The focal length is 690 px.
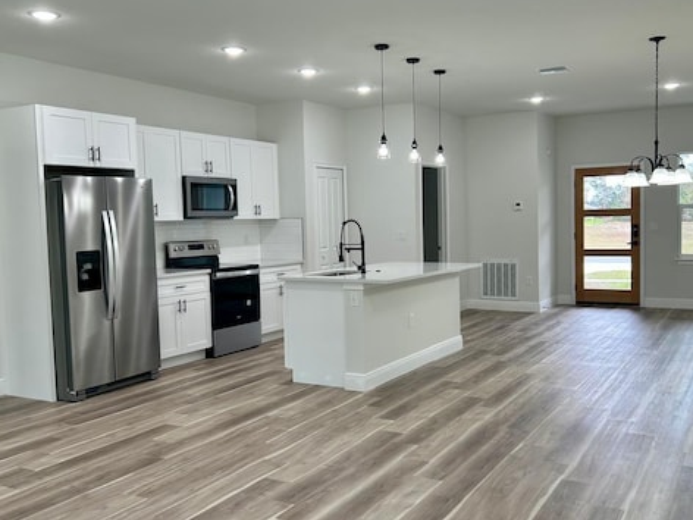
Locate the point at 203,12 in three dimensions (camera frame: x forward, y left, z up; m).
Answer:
(4.64, 0.95, 1.64)

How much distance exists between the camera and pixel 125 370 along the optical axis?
586cm

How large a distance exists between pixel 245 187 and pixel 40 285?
9.01 feet

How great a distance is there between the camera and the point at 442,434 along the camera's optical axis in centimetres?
437

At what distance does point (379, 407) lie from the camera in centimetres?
503

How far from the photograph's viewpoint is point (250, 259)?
8.16 meters

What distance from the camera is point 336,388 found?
561cm

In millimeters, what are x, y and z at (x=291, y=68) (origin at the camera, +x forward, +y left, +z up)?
(6391, 504, 1763)

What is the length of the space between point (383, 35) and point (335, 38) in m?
0.38

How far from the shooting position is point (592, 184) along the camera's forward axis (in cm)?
999

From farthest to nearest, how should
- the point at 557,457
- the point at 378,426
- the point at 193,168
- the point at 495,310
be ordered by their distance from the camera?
the point at 495,310 → the point at 193,168 → the point at 378,426 → the point at 557,457

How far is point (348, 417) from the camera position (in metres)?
4.80

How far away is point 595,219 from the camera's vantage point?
9977mm

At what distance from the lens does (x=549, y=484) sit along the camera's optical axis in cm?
349

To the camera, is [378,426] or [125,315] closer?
[378,426]

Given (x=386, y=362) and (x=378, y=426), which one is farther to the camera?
(x=386, y=362)

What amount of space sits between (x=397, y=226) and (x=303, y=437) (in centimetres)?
460

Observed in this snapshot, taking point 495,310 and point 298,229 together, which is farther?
point 495,310

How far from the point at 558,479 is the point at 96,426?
10.1 feet

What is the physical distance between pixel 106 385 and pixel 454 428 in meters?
2.98

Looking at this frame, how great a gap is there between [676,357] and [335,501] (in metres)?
4.33

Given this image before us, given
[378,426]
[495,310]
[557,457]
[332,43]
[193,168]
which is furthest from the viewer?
[495,310]

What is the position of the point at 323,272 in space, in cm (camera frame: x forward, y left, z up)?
(616, 20, -11)
